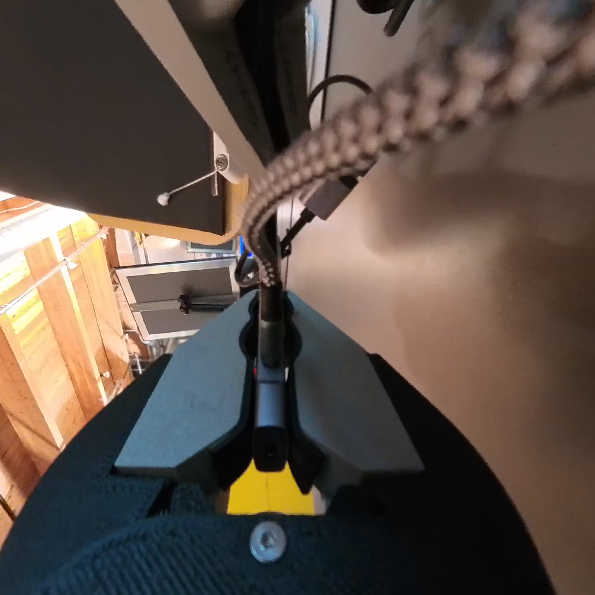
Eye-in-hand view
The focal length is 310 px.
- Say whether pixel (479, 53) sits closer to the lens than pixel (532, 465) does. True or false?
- true
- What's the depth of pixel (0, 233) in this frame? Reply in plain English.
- Pixel (0, 233) is at a depth of 91.8 inches.
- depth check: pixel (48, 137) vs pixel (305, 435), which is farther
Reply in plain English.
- Comparing how far pixel (48, 137) and pixel (305, 435) are from the camera, the farther is pixel (48, 137).
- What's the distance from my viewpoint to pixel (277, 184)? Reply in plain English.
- Along the camera's viewing axis, pixel (277, 184) is 2.6 inches out.
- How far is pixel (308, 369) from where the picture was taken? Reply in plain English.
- Relative to the camera, pixel (308, 369) sits at a depth of 3.5 inches.
